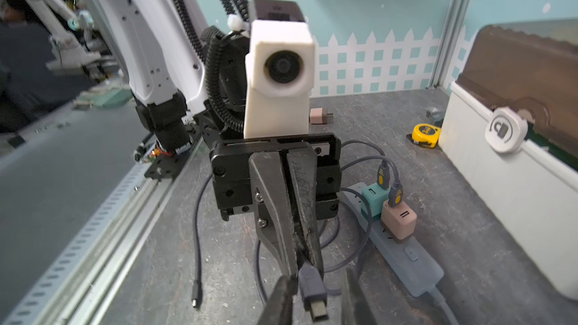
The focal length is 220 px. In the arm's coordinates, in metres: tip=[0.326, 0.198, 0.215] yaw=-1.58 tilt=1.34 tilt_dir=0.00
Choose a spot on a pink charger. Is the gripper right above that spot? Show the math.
Pink charger: at (399, 220)
Where the gripper would land: (313, 293)
Error right in the picture ≈ 0.104 m
Error up in the picture ≈ 0.134 m
Picture right, in the arm's axes = (cos(yaw), sin(yaw)) = (cos(-1.58), sin(-1.58)) = (-0.009, -1.000)
Picture up, in the arm's axes = (-sin(yaw), cos(yaw)) = (1.000, -0.009)
Move = error right * picture right + error up * picture up = 0.104 * (-0.009, -1.000) + 0.134 * (1.000, -0.009) = (0.133, -0.105) m
New position = tip + move = (0.326, 0.198) + (0.133, -0.105) = (0.459, 0.093) m
Length of the move = sqrt(0.133^2 + (-0.105)^2) = 0.169 m
Lined up (within 0.02 m)? 0.169 >= 0.02, so no
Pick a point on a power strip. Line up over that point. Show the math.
Power strip: at (404, 252)
Where the gripper would land: (313, 293)
Error right in the picture ≈ 0.115 m
Error up in the picture ≈ 0.118 m
Picture right, in the arm's axes = (cos(yaw), sin(yaw)) = (cos(-1.58), sin(-1.58)) = (-0.009, -1.000)
Picture up, in the arm's axes = (-sin(yaw), cos(yaw)) = (1.000, -0.009)
Move = error right * picture right + error up * picture up = 0.115 * (-0.009, -1.000) + 0.118 * (1.000, -0.009) = (0.117, -0.116) m
New position = tip + move = (0.326, 0.198) + (0.117, -0.116) = (0.443, 0.082) m
Length of the move = sqrt(0.117^2 + (-0.116)^2) = 0.165 m
Already lined up (within 0.02 m)? 0.165 >= 0.02, so no
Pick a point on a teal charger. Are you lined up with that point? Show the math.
Teal charger: at (371, 198)
Where the gripper would land: (313, 293)
Error right in the picture ≈ 0.077 m
Error up in the picture ≈ 0.170 m
Picture right, in the arm's axes = (cos(yaw), sin(yaw)) = (cos(-1.58), sin(-1.58)) = (-0.009, -1.000)
Picture up, in the arm's axes = (-sin(yaw), cos(yaw)) = (1.000, -0.009)
Move = error right * picture right + error up * picture up = 0.077 * (-0.009, -1.000) + 0.170 * (1.000, -0.009) = (0.169, -0.079) m
New position = tip + move = (0.326, 0.198) + (0.169, -0.079) = (0.495, 0.119) m
Length of the move = sqrt(0.169^2 + (-0.079)^2) = 0.187 m
Lined up (within 0.02 m)? 0.187 >= 0.02, so no
